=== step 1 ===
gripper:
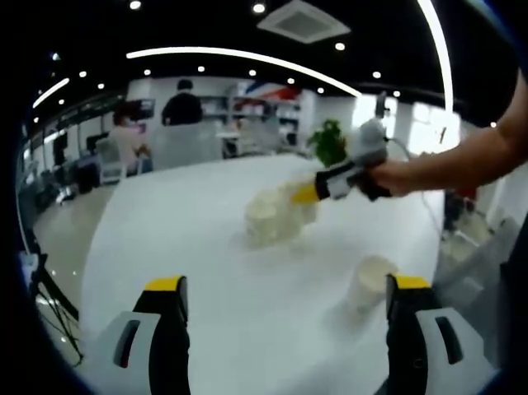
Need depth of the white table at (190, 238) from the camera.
378 millimetres
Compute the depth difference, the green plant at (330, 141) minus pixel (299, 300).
482 millimetres
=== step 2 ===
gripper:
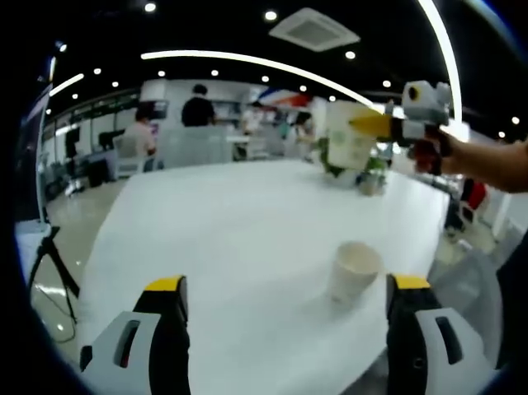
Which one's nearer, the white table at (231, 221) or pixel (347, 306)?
pixel (347, 306)
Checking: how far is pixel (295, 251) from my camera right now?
392 millimetres
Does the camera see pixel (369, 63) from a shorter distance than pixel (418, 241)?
nope
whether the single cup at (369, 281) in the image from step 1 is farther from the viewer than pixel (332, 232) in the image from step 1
nope
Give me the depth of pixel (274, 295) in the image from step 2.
272 millimetres
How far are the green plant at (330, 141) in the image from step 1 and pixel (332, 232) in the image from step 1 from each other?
466 millimetres
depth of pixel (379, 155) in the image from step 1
249 millimetres
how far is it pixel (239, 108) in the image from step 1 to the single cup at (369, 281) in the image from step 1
5593 millimetres
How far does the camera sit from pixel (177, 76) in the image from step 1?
3238 millimetres
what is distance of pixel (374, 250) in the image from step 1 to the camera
392 millimetres
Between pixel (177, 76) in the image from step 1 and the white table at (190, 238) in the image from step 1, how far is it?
5286 millimetres
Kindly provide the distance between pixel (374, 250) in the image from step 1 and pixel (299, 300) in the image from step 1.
244 millimetres
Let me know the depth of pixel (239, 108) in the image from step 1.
4696 millimetres
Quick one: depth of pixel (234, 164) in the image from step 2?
1131 millimetres
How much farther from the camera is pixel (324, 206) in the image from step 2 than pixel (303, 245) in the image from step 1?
238 millimetres
